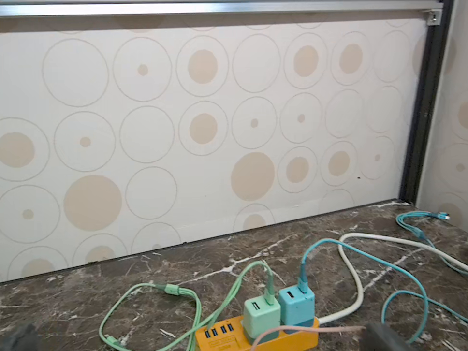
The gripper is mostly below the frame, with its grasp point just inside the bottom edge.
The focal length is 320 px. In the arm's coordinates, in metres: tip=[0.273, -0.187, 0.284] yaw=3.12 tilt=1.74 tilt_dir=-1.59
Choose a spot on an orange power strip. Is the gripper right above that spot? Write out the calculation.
Orange power strip: at (225, 346)
Going straight down, the gripper lands: below the image
Gap right in the image ≈ 0.033 m
Gap up in the image ≈ 0.236 m
Image right, in the arm's axes = (cos(yaw), sin(yaw)) = (cos(3.12), sin(3.12)) = (-1.000, 0.022)
Image up, in the arm's axes = (-sin(yaw), cos(yaw)) = (-0.022, -1.000)
Move = gap right * image right + gap up * image up = 0.033 * (-1.000, 0.022) + 0.236 * (-0.022, -1.000) = (-0.038, -0.235) m
Target = tip + move = (0.273, -0.187) + (-0.038, -0.235) = (0.235, -0.422) m
Length of the move = sqrt((-0.038)^2 + (-0.235)^2) = 0.238 m
Lined up (within 0.02 m)? 0.238 >= 0.02, so no
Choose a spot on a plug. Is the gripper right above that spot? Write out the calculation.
Plug: at (260, 308)
Going straight down, the gripper lands: below the image
Gap right in the image ≈ 0.074 m
Gap up in the image ≈ 0.242 m
Image right, in the arm's axes = (cos(yaw), sin(yaw)) = (cos(3.12), sin(3.12)) = (-1.000, 0.022)
Image up, in the arm's axes = (-sin(yaw), cos(yaw)) = (-0.022, -1.000)
Move = gap right * image right + gap up * image up = 0.074 * (-1.000, 0.022) + 0.242 * (-0.022, -1.000) = (-0.079, -0.240) m
Target = tip + move = (0.273, -0.187) + (-0.079, -0.240) = (0.194, -0.427) m
Length of the move = sqrt((-0.079)^2 + (-0.240)^2) = 0.253 m
Lined up (within 0.02 m)? 0.253 >= 0.02, so no
